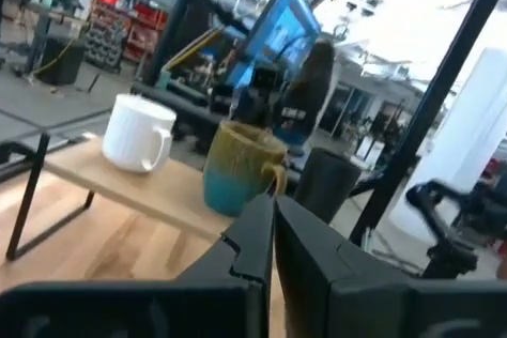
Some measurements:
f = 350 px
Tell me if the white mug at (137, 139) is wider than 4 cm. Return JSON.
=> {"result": true}
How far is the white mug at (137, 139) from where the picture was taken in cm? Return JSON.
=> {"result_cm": 47.0}
